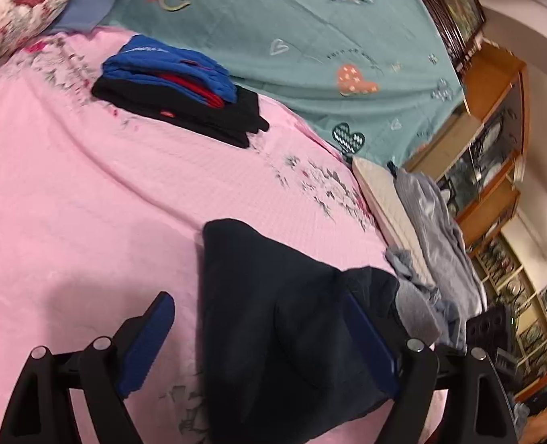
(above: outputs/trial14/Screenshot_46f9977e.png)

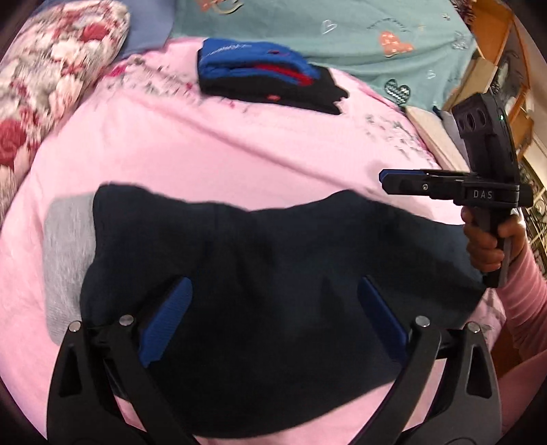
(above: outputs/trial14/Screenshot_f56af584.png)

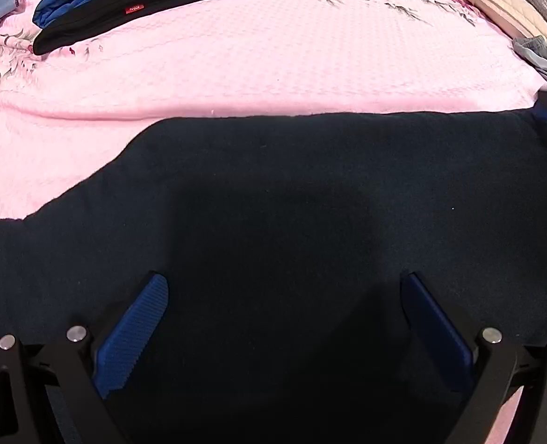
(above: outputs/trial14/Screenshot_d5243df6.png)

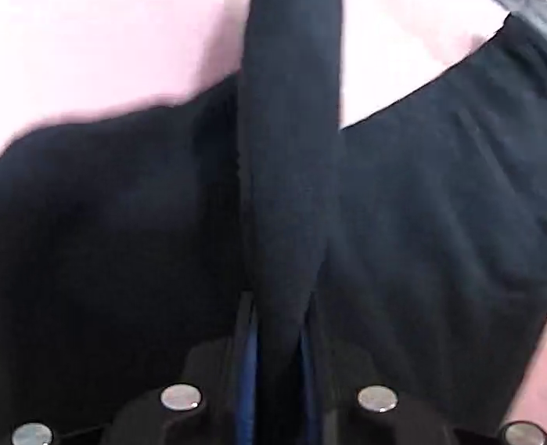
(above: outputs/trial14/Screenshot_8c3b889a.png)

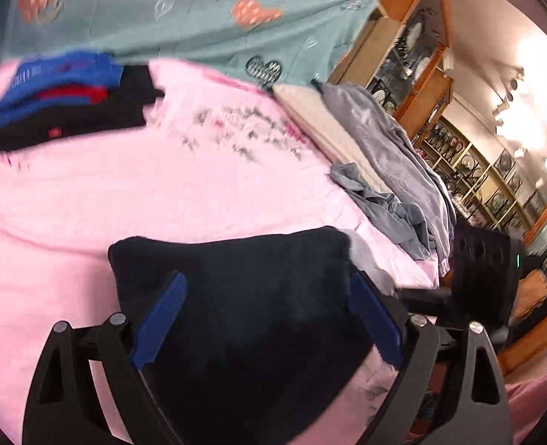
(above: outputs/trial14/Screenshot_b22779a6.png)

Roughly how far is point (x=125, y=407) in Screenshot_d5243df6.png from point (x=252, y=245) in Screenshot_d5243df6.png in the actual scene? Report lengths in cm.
8.8 cm
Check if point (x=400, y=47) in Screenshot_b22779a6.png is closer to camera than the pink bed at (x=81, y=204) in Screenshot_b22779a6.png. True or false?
false
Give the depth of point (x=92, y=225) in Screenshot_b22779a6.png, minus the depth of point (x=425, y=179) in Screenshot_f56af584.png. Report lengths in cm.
3.3 cm
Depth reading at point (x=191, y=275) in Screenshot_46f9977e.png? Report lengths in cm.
19.5 cm
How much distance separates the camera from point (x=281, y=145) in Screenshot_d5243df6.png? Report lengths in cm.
13.1 cm
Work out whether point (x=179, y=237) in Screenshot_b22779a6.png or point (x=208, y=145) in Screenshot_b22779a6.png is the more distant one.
point (x=208, y=145) in Screenshot_b22779a6.png
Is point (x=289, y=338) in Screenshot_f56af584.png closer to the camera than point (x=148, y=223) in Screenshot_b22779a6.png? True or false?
true
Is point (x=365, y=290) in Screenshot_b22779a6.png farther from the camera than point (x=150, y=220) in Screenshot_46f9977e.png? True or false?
false
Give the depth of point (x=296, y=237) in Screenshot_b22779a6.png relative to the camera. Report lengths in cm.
21.6 cm
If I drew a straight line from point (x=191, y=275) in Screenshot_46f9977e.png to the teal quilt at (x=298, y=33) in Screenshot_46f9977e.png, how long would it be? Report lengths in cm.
63.3 cm
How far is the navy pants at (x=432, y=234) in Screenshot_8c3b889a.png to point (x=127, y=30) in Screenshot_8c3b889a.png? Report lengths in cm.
19.1 cm
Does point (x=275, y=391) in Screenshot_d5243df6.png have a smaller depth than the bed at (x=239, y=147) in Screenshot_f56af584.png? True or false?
true
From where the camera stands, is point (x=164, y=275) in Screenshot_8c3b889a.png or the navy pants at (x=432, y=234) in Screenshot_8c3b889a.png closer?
point (x=164, y=275) in Screenshot_8c3b889a.png
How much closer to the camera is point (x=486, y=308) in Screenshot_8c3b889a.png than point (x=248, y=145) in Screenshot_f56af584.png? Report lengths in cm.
5.1 cm
